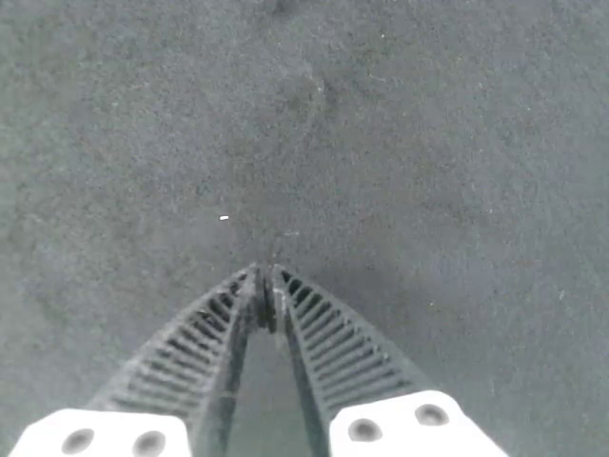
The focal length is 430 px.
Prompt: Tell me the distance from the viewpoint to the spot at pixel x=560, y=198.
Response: 6.4 inches

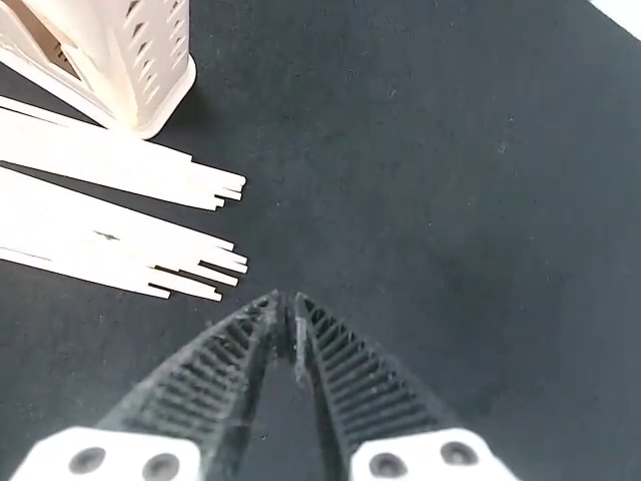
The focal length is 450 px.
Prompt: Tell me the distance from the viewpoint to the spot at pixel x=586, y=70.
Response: 14.8 inches

